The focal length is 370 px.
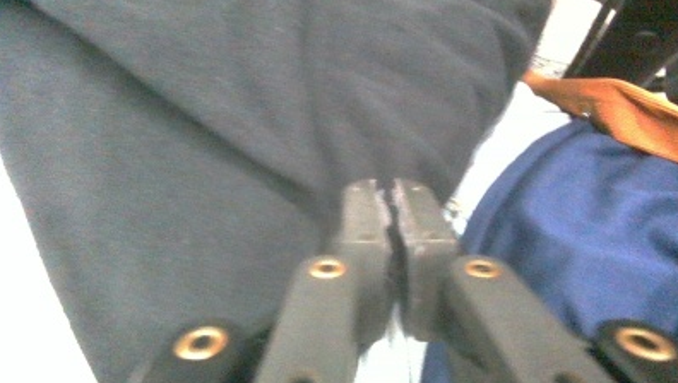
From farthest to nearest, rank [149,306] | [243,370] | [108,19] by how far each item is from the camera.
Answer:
[108,19] → [149,306] → [243,370]

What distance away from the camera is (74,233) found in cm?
12.4

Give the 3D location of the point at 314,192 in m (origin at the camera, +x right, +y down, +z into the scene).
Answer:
(-0.010, 0.000, 0.146)

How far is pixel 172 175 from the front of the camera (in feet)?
0.470

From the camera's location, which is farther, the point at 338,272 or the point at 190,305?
the point at 190,305

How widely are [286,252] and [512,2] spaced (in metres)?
0.175

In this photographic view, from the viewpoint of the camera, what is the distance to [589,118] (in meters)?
0.258

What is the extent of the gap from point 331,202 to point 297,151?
0.083ft

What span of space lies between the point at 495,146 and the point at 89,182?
22.6 centimetres

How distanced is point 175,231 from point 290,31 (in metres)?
0.098

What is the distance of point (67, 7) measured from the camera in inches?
5.55

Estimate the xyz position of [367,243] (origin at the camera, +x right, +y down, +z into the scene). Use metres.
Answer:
(0.006, 0.011, 0.081)

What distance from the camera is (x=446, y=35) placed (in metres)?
0.177

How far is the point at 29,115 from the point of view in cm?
13.8

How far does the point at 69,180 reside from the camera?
13.1 cm

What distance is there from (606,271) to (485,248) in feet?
0.185

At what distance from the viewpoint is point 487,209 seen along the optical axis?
213 mm

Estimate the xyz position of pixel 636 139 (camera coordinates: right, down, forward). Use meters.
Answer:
(0.187, -0.033, 0.227)

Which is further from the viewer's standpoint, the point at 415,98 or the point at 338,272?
the point at 415,98

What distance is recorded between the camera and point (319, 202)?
147mm

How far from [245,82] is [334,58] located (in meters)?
0.042

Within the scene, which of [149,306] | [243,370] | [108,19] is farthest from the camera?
[108,19]

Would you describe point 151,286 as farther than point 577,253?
No
